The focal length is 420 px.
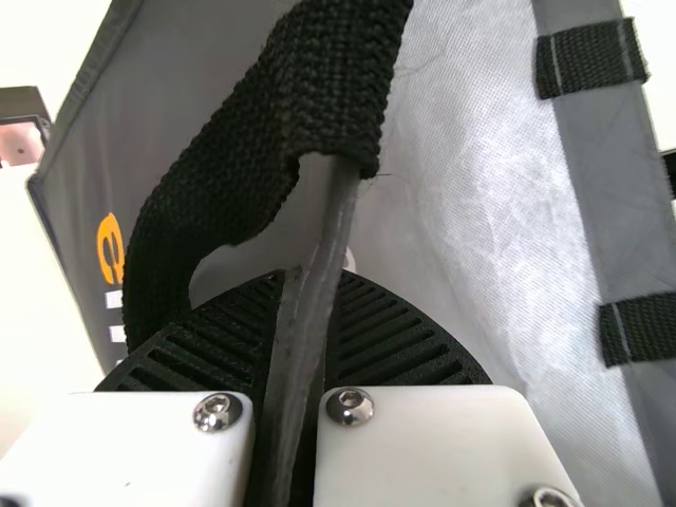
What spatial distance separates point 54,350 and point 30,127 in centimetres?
20.2

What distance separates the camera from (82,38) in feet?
1.26

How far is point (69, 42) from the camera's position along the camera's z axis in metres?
0.38

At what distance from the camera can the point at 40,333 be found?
35.8cm

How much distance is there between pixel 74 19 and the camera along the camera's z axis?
382mm

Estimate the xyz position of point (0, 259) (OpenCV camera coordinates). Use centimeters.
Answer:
(-28.7, 0.5, 34.9)

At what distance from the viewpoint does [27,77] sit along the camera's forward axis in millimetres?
373

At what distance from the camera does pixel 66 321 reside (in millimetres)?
369

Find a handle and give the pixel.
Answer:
(327, 85)

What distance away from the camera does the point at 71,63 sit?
1.265 ft

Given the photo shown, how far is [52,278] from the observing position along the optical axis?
368mm

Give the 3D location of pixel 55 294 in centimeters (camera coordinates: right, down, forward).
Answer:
(-25.3, 3.7, 36.7)
